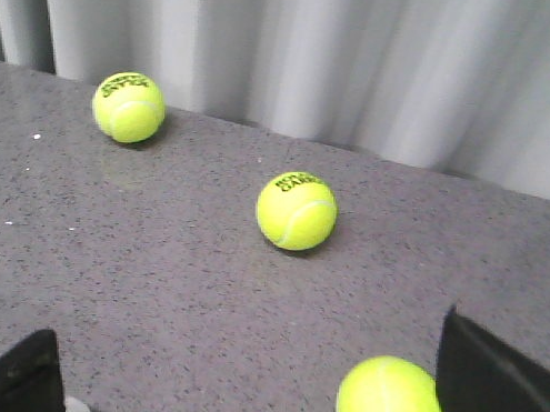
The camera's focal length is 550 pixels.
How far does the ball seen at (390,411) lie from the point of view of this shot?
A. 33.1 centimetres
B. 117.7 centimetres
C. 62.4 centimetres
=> A. 33.1 centimetres
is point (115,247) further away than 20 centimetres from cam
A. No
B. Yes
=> B. Yes
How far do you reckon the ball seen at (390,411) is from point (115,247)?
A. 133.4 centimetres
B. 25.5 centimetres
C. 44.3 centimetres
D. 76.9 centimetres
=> B. 25.5 centimetres
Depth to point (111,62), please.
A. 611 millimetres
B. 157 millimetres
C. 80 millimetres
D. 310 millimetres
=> A. 611 millimetres
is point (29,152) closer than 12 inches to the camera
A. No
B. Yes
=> A. No
